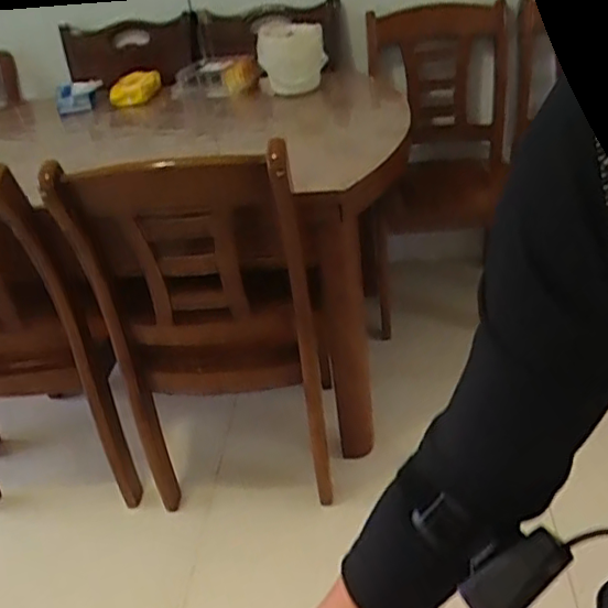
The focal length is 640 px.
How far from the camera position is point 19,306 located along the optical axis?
128.9cm

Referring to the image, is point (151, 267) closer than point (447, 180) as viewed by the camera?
Yes

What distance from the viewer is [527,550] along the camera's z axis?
1.271 feet

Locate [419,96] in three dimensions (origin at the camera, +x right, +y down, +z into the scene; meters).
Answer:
(0.305, -0.549, 1.682)

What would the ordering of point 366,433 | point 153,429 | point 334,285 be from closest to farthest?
point 334,285 → point 153,429 → point 366,433

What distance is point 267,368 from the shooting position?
1.254 metres

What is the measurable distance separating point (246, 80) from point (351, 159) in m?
0.341

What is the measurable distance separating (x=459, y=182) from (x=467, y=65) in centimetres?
32.0

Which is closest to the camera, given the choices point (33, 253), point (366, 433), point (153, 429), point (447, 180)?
point (33, 253)

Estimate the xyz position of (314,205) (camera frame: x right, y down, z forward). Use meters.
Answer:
(0.018, -0.166, 1.071)

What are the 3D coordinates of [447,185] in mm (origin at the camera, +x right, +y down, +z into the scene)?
(391, -322, 1728)

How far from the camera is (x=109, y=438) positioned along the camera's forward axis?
1.426 m

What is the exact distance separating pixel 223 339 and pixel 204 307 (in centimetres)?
6.9

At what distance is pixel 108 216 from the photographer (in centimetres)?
91.6

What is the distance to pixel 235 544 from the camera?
4.656 feet

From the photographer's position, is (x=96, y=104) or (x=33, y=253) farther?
(x=96, y=104)

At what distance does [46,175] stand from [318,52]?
2.657 ft

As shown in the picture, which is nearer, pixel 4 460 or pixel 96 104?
pixel 96 104

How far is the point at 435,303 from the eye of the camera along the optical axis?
1.822 meters

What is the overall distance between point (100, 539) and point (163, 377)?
46.4cm

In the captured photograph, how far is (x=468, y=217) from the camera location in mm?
1792

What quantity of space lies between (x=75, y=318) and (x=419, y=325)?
97.9 centimetres

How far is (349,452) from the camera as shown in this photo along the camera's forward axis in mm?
1519
